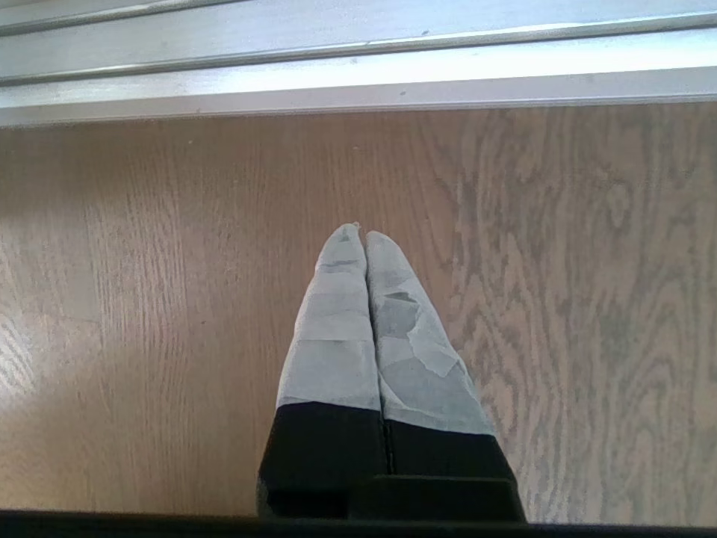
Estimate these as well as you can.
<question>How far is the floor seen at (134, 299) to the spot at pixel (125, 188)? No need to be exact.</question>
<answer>About 12 cm.</answer>
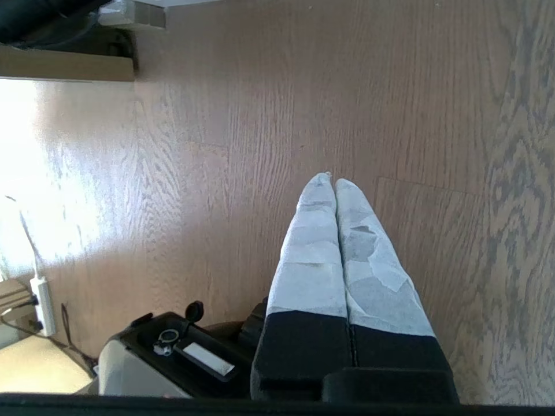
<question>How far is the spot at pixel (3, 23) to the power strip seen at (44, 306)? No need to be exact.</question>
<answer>About 120 cm.</answer>
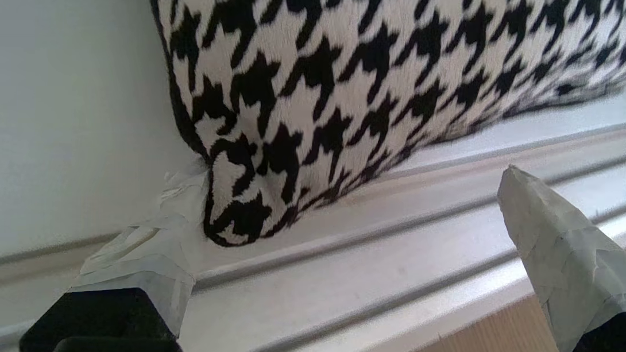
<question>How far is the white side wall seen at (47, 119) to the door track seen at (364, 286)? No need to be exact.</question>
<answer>About 16 cm.</answer>
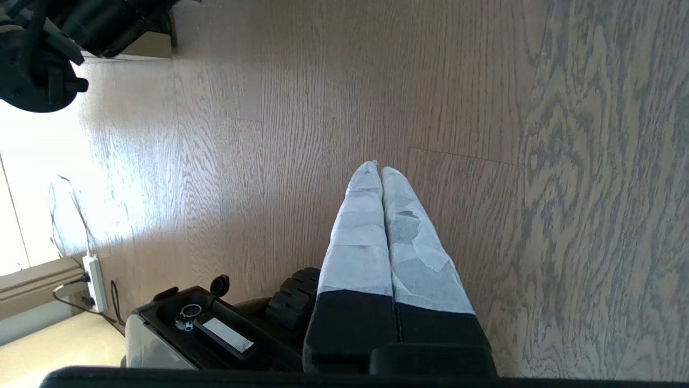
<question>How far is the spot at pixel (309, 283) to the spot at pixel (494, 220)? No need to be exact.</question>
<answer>About 25 cm.</answer>
